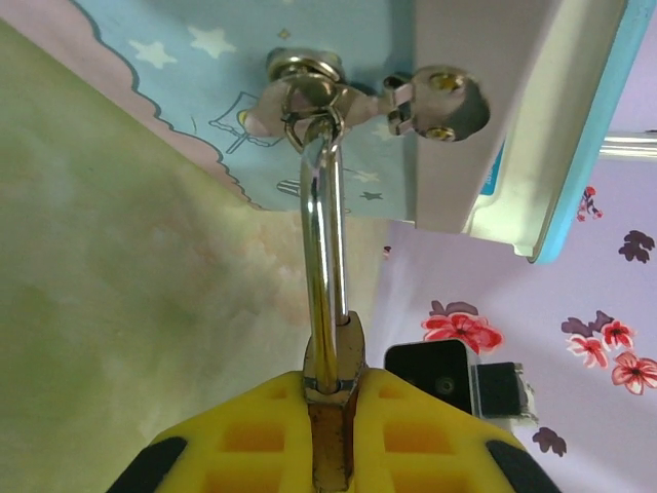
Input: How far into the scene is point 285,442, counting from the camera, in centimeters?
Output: 6.4 cm.
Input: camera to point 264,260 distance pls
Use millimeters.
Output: 173 mm.
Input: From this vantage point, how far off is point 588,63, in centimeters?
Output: 27.0 cm.
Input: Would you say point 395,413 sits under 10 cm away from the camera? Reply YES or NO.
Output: YES.
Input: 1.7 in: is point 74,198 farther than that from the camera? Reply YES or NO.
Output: YES.
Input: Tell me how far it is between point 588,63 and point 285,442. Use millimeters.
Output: 315 mm.
